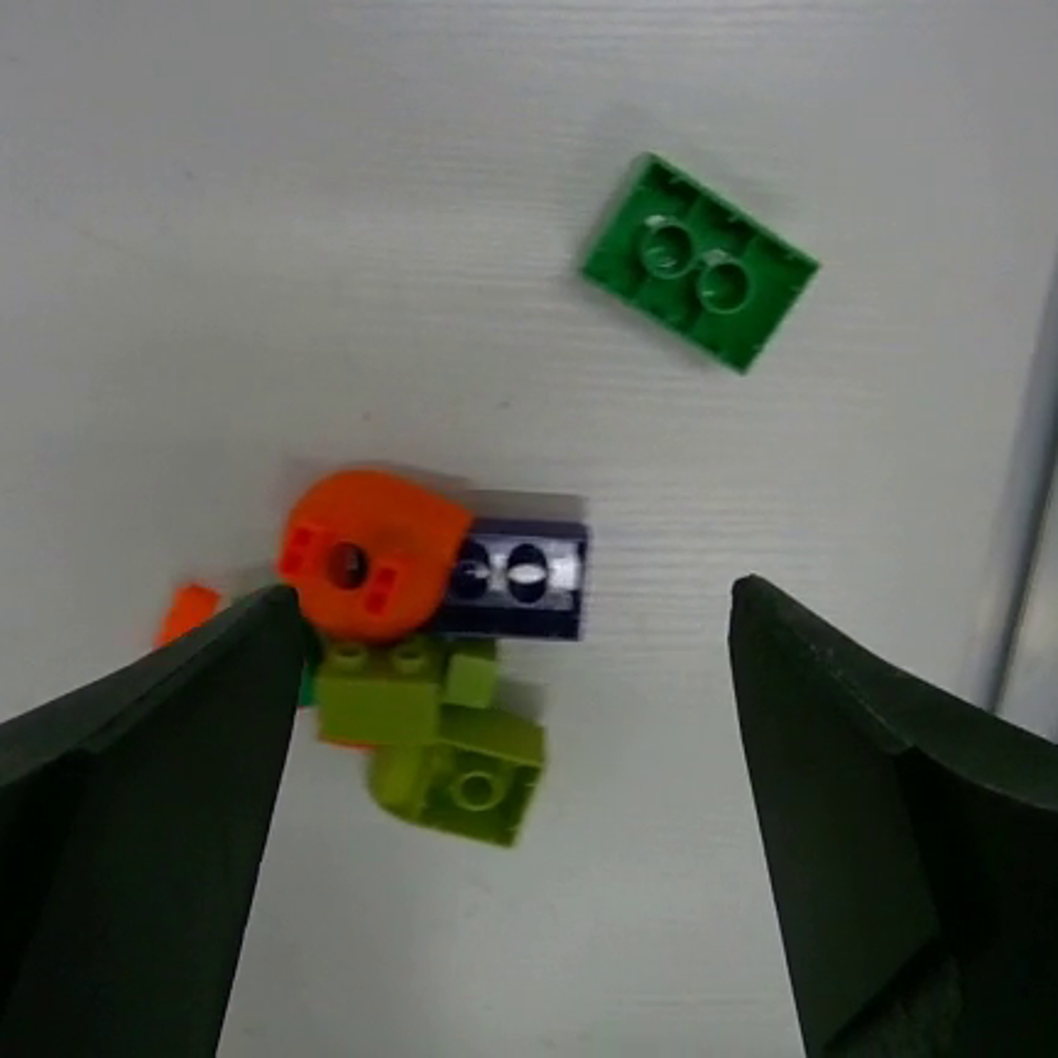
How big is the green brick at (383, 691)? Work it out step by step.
Actual size ≈ 3.2 cm
Opposite edges: (317, 691), (439, 691)
Size in the image = 439 − 317 = 122 px
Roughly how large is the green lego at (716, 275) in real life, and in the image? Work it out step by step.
Actual size ≈ 4.7 cm
Opposite edges: (613, 211), (782, 316)
Size in the image = √((782 − 613)² + (316 − 211)²) = 199 px
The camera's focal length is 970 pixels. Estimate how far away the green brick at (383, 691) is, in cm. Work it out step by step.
Depth = focal length × actual size ÷ size in the image = 970 × 3.2 ÷ 122 = 25.4 cm
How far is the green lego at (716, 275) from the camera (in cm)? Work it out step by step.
Depth = focal length × actual size ÷ size in the image = 970 × 4.7 ÷ 199 = 22.9 cm
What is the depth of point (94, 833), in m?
0.08
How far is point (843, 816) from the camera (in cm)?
9.2
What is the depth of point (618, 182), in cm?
23.5
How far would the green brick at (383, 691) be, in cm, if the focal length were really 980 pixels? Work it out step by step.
Depth = focal length × actual size ÷ size in the image = 980 × 3.2 ÷ 122 = 25.7 cm
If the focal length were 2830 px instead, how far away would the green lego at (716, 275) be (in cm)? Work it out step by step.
Depth = focal length × actual size ÷ size in the image = 2830 × 4.7 ÷ 199 = 66.8 cm
